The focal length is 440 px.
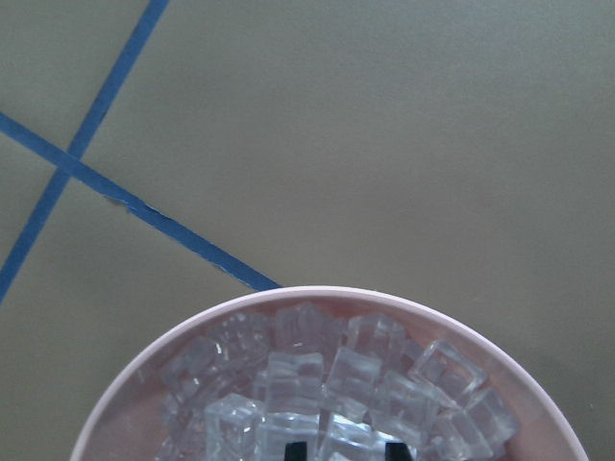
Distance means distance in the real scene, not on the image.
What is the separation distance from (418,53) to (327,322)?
0.527 feet

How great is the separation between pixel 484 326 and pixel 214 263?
159mm

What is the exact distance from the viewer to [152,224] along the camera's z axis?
0.26 meters

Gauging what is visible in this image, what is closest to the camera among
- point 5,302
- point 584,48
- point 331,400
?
point 331,400

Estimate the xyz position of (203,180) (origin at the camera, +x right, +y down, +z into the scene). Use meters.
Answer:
(-0.062, -0.029, 0.262)

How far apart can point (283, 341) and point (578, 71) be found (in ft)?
0.71

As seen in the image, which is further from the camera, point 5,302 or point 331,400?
point 5,302

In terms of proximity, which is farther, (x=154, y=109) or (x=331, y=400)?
(x=154, y=109)

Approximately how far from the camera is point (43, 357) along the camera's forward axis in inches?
10.64

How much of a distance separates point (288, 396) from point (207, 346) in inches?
1.68

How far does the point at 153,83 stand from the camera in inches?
10.39

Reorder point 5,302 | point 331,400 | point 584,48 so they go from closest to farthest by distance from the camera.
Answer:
point 331,400 < point 584,48 < point 5,302

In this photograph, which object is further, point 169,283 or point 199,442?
point 169,283

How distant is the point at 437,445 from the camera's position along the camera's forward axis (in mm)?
194

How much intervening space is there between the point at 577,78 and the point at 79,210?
297 millimetres

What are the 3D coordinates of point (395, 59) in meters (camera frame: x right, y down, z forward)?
(0.049, -0.097, 0.254)

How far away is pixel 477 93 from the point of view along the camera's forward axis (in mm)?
250

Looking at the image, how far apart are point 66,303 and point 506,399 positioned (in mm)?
246

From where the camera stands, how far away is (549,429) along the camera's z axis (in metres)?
0.17

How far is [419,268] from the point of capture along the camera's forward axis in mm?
253

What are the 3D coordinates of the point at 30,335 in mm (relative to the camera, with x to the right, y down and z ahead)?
(-170, 65, 271)

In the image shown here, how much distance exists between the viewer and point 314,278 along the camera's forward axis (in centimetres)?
25.7

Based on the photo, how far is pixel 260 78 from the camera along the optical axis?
25.9 centimetres
